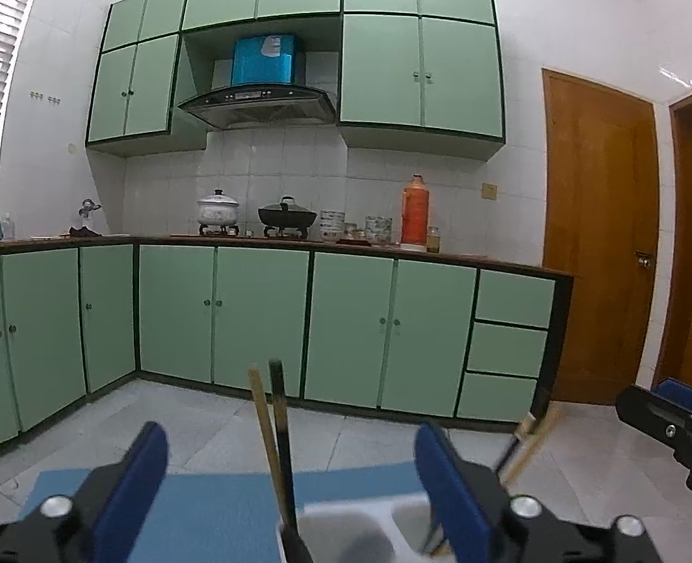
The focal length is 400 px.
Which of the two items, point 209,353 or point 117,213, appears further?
point 117,213

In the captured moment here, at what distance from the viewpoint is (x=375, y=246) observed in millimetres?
1779

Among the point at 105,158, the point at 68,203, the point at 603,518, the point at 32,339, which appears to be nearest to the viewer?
the point at 603,518

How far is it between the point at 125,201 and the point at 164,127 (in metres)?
0.82

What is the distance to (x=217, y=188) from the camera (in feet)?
7.65

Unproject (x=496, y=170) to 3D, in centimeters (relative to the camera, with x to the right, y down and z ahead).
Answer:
(86.9, -64.2, 211.9)

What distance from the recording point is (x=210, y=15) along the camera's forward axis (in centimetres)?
178.6

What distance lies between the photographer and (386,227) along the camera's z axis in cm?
179.4

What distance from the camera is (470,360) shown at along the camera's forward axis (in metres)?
1.69

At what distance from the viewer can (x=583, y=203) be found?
2.06 metres

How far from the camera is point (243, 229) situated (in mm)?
2327

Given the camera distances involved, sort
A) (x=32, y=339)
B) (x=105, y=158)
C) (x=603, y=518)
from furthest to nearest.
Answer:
(x=105, y=158)
(x=32, y=339)
(x=603, y=518)

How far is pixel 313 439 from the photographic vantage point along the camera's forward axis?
5.057 feet

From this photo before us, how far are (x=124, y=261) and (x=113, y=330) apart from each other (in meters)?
0.35

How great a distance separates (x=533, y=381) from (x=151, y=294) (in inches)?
75.31

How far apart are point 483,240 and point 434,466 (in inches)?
86.99

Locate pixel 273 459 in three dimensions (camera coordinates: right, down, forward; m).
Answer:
(-0.042, 0.106, 0.219)

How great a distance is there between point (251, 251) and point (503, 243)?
1.38 meters

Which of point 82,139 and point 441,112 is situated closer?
point 441,112

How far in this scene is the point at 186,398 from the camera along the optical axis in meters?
1.79

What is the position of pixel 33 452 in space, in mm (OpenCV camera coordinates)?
(-1135, 603, 1031)

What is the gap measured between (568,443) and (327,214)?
160.5 centimetres

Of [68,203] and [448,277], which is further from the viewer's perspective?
[68,203]
